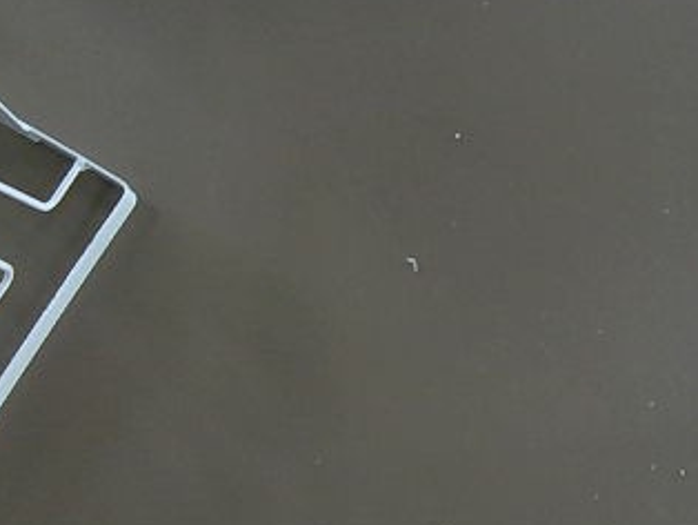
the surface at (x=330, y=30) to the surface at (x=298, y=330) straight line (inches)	6
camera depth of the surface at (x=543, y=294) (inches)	18
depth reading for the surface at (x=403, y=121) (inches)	19
